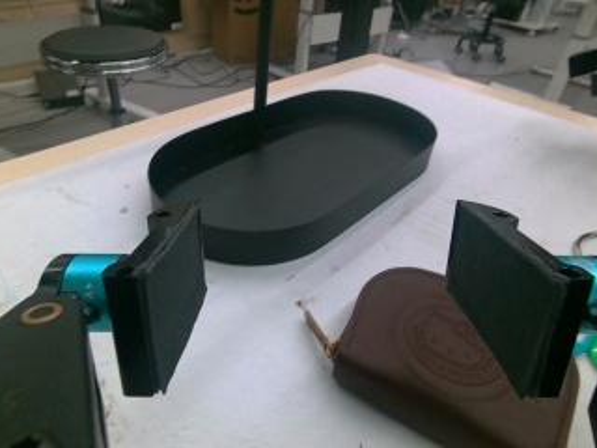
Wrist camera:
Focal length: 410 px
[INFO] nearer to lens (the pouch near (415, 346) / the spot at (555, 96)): pouch near (415, 346)
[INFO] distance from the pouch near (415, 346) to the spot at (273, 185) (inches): 7.6
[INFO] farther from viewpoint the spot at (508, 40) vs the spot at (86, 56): spot at (508, 40)
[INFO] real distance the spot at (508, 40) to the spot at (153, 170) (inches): 170.5
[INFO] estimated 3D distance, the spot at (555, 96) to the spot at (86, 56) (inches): 97.8
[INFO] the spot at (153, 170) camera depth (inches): 11.9
